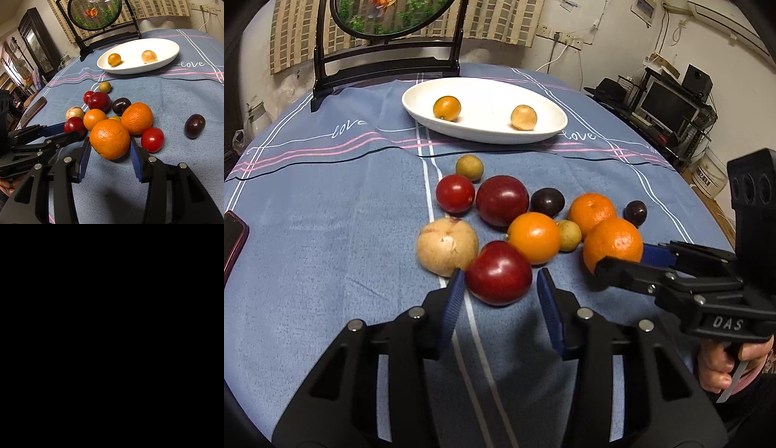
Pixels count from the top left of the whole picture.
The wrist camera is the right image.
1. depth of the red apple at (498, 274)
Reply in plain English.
The range from the camera to the red apple at (498, 274) is 112 mm.
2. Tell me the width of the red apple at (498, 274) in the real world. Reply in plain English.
The estimated width of the red apple at (498, 274) is 36 mm.
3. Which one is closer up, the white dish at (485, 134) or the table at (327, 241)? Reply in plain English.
The white dish at (485, 134) and the table at (327, 241) differ in depth, and the closer of them is the table.
